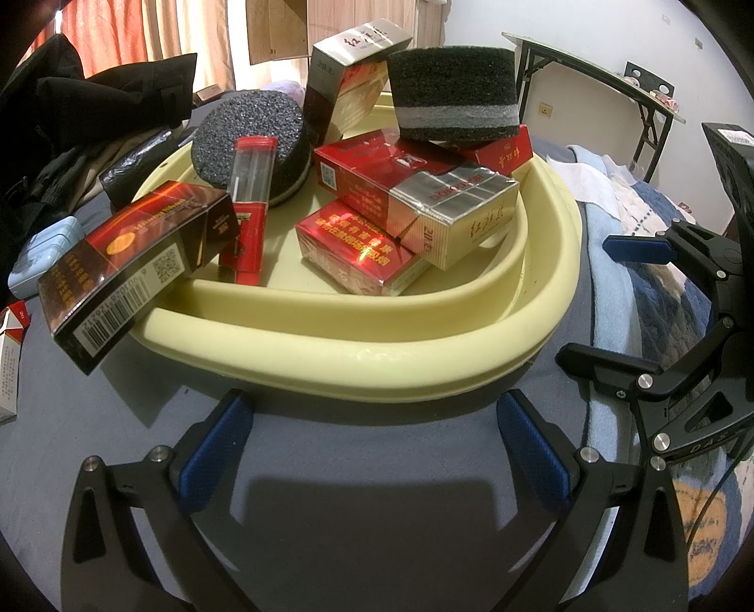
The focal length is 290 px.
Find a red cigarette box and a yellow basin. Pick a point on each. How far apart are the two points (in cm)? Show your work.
Red cigarette box: at (339, 241), depth ≈ 12.5 cm
Yellow basin: at (493, 285), depth ≈ 10.6 cm
Gap in the image plane ≈ 6.6 cm
Depth gap = 12.5 − 10.6 = 1.9 cm
Total distance = √(gap in the image plane² + depth gap²) = √(6.6² + 1.9²) = 6.9 cm
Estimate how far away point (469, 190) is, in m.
0.112
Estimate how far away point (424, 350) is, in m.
0.078
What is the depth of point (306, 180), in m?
0.186
